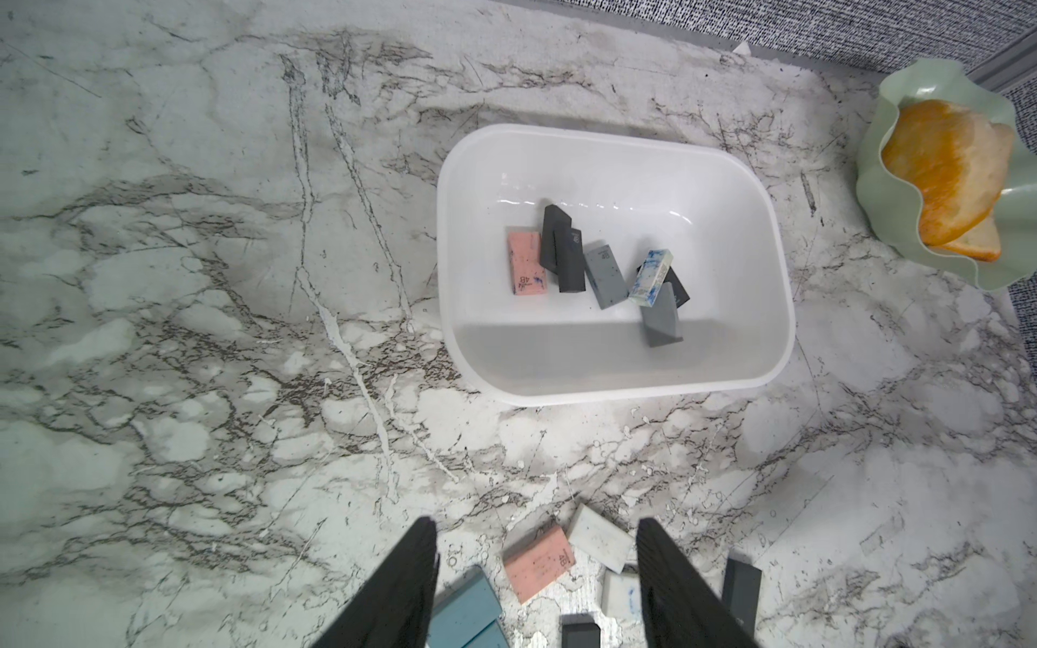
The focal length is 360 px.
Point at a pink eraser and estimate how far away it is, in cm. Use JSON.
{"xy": [545, 561], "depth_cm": 23.5}
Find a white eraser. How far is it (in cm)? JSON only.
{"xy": [596, 534], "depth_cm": 24.6}
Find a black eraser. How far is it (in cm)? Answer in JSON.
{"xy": [740, 597], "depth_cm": 26.5}
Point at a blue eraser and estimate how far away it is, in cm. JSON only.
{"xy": [470, 608], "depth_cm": 22.0}
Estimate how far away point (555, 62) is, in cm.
31.2
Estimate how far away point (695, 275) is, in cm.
31.0
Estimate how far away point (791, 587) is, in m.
0.287
